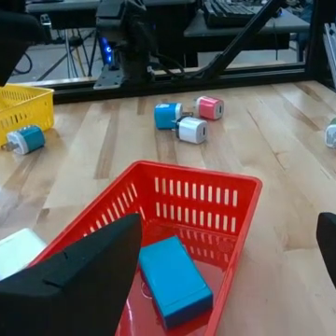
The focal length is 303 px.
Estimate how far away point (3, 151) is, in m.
0.41
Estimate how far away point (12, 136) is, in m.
0.40
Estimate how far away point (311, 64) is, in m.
0.60
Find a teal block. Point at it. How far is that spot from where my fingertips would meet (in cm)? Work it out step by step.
Where the fingertips would meet: at (231, 223), depth ≈ 11.0 cm
Teal block: at (175, 279), depth ≈ 20.6 cm
Forward = object depth - fingertip depth = 20.6 - 11.0 = 9.6 cm
Right of the fingertips ≈ -2.9 cm
Down from the fingertips ≈ 5.5 cm
Distance = sqrt(forward^2 + right^2 + down^2) = sqrt(9.6^2 + (-2.9)^2 + 5.5^2) = 11.4 cm
